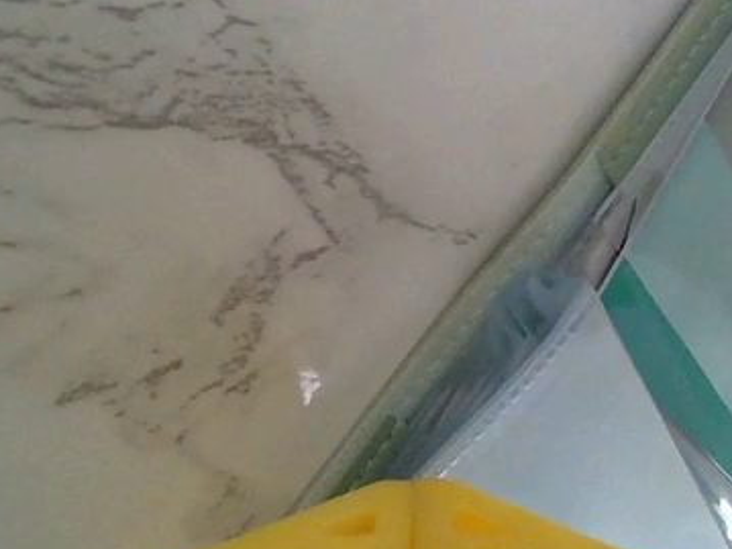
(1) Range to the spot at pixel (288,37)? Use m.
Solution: approximately 0.080 metres
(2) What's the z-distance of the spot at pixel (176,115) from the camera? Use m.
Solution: approximately 0.076 metres
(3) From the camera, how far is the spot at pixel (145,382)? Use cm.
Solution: approximately 8.2 centimetres
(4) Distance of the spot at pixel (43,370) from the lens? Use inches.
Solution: approximately 3.0 inches
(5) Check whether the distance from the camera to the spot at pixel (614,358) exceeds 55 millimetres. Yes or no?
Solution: yes
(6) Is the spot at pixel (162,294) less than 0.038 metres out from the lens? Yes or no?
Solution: no
